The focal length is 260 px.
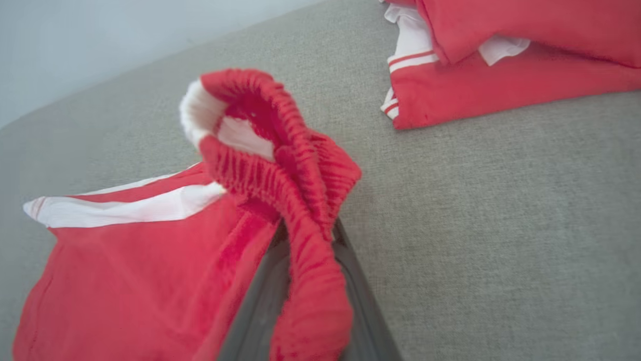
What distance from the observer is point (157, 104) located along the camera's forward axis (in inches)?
10.72

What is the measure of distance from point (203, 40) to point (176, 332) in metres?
0.492

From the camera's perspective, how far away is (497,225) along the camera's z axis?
141mm

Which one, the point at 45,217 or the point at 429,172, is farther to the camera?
the point at 45,217

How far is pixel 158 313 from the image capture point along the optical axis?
0.167m

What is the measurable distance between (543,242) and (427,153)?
0.080m

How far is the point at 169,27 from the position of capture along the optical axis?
459 mm

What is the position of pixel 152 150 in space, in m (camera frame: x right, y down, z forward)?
(-0.156, -0.028, 0.239)

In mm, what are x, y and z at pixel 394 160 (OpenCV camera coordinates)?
(49, -13, 172)

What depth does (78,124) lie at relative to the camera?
29.7cm

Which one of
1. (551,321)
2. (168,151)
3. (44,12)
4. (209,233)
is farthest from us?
(44,12)

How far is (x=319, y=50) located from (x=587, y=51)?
0.621 feet

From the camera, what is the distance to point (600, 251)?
124 mm

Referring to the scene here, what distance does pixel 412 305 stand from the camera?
0.443ft

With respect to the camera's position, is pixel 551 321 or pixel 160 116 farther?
pixel 160 116

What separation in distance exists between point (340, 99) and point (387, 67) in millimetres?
45

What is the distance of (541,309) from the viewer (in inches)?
4.75

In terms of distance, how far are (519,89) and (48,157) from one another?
0.451m

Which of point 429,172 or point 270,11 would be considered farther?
point 270,11

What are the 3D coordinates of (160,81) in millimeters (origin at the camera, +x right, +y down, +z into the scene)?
(-180, -111, 294)

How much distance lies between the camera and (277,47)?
0.868 feet

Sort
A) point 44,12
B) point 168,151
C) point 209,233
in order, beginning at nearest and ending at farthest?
1. point 209,233
2. point 168,151
3. point 44,12

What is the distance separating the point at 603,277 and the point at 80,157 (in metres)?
0.427
